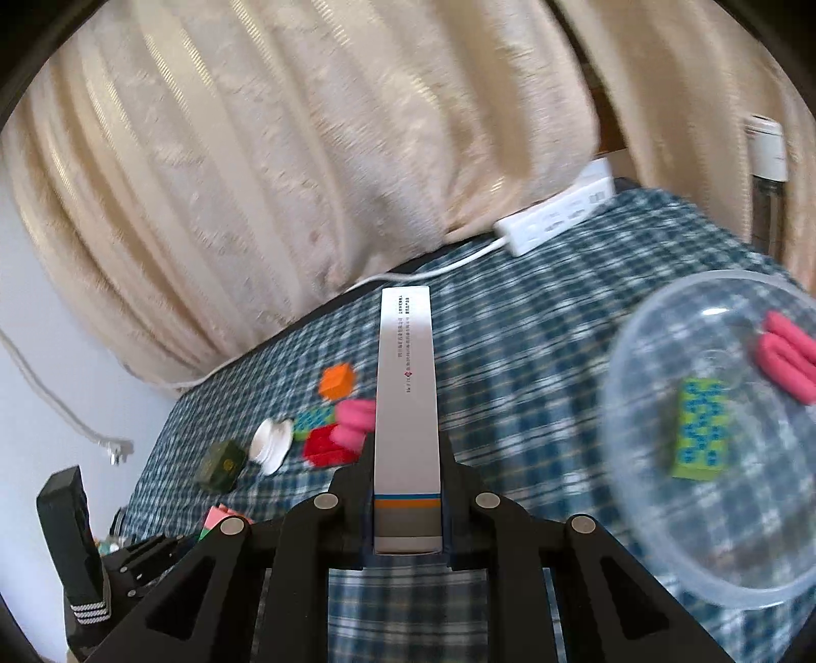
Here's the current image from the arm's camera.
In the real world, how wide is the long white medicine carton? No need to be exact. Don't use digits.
Twenty-three millimetres
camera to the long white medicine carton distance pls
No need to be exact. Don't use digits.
One hundred eighteen millimetres
